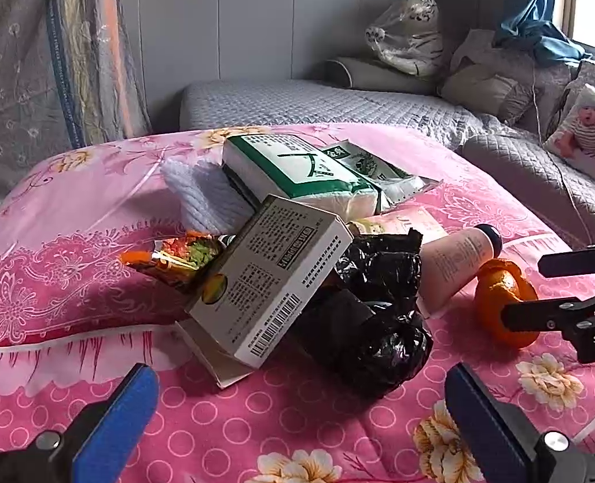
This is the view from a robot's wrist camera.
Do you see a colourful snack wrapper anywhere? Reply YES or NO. YES
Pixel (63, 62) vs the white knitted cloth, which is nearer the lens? The white knitted cloth
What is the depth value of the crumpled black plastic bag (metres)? Approx. 0.187 m
